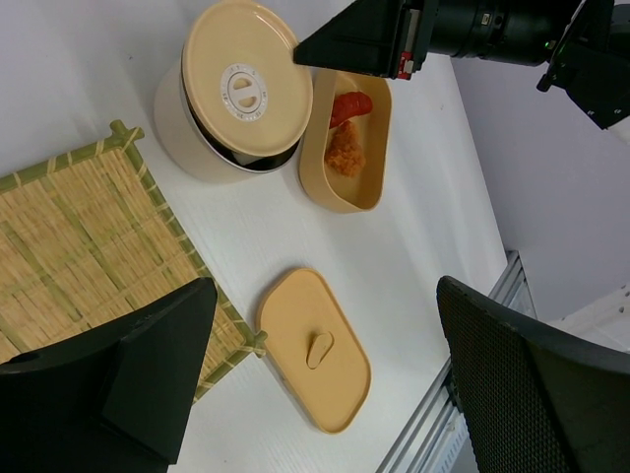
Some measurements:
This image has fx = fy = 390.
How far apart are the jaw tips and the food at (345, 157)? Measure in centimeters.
30.7 cm
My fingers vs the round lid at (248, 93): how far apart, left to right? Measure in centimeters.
5.9 cm to the left
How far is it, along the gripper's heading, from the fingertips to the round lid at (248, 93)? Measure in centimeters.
19.8 cm
